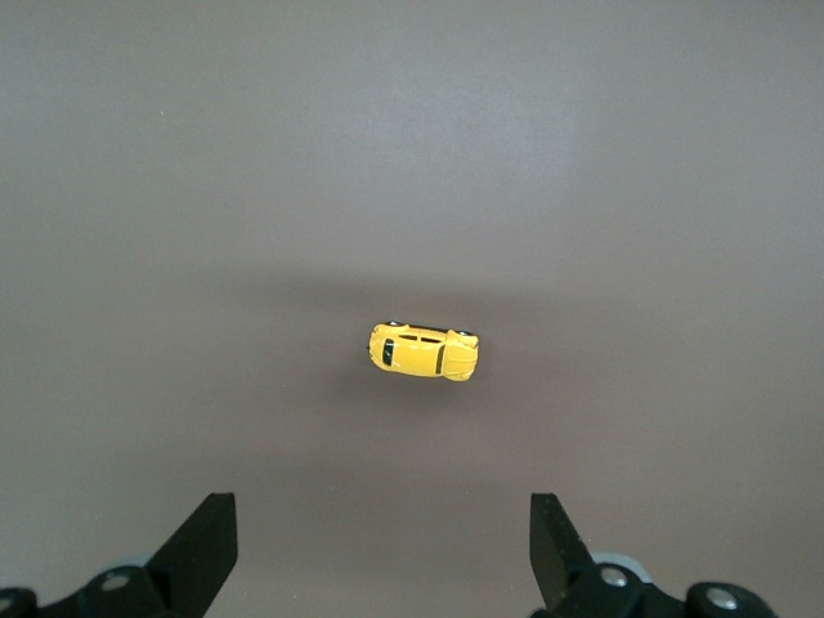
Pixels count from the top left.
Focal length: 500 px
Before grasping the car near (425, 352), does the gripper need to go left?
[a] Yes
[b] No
[b] No
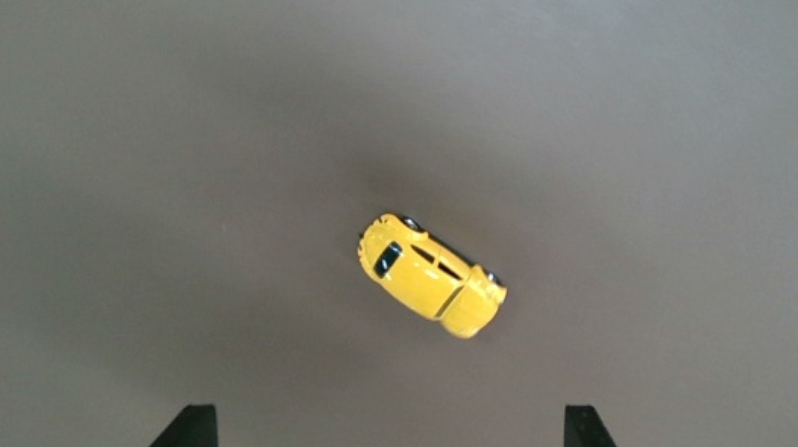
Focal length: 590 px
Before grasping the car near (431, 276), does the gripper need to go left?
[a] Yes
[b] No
[b] No
